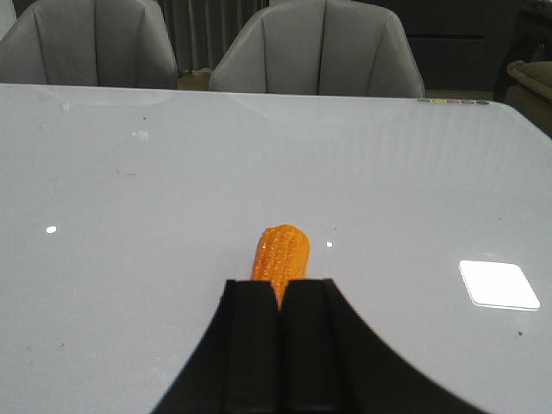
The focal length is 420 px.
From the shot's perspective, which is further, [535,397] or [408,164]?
[408,164]

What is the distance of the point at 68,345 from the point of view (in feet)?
1.029

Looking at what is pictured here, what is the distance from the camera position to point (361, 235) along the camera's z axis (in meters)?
0.438

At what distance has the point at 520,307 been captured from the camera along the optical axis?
1.154 ft

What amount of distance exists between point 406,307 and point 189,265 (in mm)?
194

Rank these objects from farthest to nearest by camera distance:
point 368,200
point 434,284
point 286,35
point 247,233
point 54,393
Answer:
point 286,35 → point 368,200 → point 247,233 → point 434,284 → point 54,393

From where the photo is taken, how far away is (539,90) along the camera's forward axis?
1343mm

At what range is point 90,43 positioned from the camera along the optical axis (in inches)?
45.57

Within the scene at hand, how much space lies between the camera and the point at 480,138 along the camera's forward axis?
674mm

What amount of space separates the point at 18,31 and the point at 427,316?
1.193m

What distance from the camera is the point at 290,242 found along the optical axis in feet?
1.168

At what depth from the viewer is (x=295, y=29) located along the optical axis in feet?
3.259

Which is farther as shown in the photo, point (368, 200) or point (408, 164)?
point (408, 164)

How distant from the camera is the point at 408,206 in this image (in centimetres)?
49.1

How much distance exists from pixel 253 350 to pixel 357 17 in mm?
994

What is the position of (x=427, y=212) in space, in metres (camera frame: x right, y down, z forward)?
(0.173, 0.018, 0.480)

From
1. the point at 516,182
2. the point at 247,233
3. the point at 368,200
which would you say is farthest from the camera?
the point at 516,182

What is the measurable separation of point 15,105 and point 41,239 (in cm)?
48.8

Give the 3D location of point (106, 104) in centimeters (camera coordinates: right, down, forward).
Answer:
(-31.4, -17.3, 80.4)

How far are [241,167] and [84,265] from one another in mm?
247

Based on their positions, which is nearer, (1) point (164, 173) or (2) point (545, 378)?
(2) point (545, 378)

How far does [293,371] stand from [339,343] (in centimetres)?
1.1

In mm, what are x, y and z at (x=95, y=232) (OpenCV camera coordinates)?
(-183, 36, 438)
